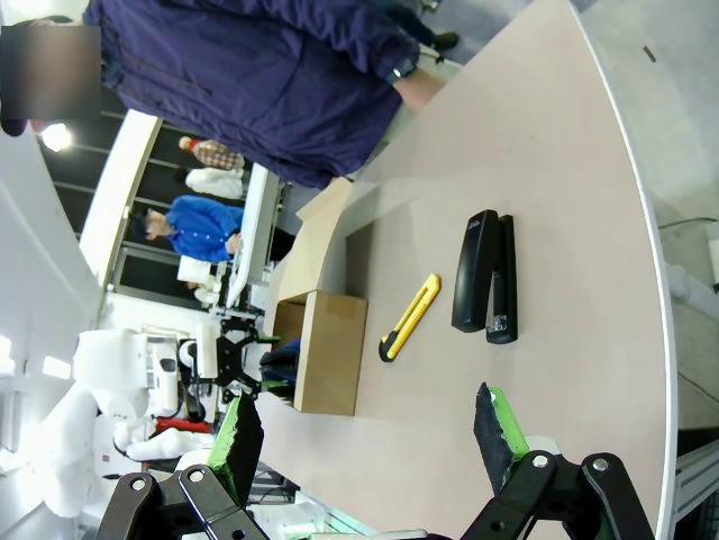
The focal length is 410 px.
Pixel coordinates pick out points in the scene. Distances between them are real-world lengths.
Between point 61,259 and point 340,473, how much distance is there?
161.50 inches

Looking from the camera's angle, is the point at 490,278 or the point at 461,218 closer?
the point at 490,278

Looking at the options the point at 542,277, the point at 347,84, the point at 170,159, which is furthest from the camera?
the point at 170,159

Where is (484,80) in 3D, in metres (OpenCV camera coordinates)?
(0.154, -0.245, 0.448)

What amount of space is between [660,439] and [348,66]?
71.3cm

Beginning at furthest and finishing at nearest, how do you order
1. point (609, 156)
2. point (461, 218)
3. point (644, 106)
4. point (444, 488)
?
point (644, 106), point (461, 218), point (444, 488), point (609, 156)

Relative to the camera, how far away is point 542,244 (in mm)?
333

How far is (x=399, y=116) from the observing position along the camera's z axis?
740mm

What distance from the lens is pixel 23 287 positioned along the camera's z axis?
250.0 centimetres

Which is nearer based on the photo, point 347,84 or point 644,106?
point 347,84

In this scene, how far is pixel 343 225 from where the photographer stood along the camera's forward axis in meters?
0.793

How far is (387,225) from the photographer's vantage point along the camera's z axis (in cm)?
62.0

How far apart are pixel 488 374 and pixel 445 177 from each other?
0.837ft

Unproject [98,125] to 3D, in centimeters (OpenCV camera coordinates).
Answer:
(-448.0, -262.0, 562.6)

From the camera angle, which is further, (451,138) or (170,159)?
(170,159)

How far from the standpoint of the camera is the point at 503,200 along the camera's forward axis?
0.389 meters

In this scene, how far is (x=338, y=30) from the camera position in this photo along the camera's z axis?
22.40 inches

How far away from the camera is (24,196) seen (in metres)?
2.247

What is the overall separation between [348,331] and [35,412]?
4007 millimetres

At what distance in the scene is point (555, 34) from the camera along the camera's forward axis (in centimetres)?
33.9

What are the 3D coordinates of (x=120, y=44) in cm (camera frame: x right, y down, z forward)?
(-46.3, -45.3, 59.9)

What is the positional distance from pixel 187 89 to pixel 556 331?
2.409ft

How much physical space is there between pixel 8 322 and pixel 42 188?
1108mm
